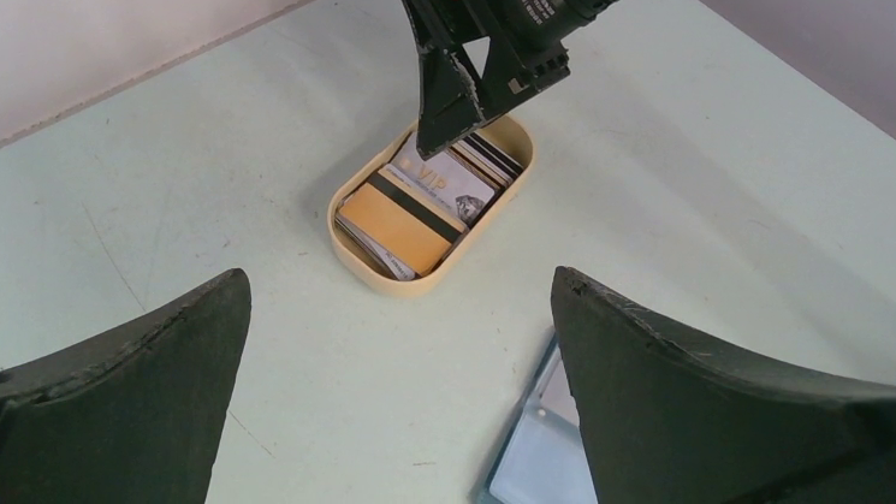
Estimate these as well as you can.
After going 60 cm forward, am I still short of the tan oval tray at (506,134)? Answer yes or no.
No
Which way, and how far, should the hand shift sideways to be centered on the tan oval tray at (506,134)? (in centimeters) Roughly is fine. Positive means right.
+9
